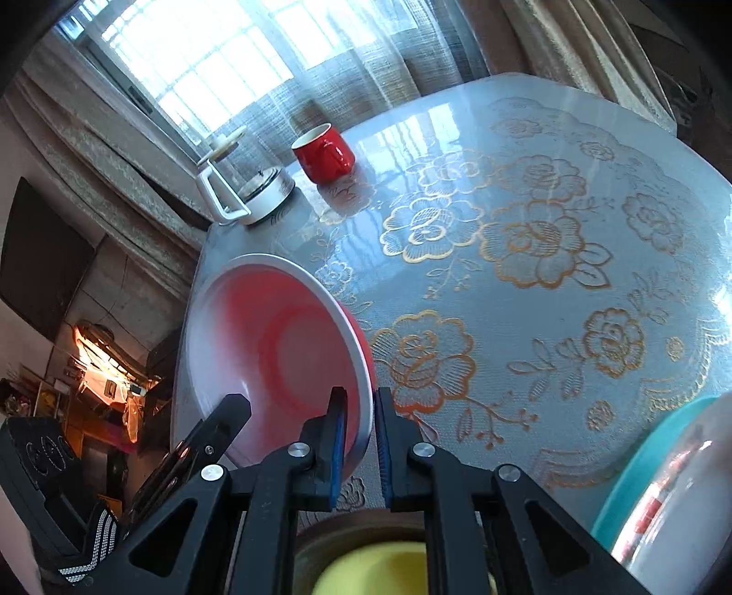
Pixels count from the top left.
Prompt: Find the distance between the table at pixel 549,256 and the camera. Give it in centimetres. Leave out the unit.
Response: 20.0

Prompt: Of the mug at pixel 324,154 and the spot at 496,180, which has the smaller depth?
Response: spot at 496,180

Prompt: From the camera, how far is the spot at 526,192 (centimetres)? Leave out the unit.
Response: 24.5

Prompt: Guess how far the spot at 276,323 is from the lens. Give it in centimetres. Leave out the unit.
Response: 16.2

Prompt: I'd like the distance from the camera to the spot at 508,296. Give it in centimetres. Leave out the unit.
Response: 20.2

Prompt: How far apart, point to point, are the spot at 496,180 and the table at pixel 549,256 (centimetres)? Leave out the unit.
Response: 13.3

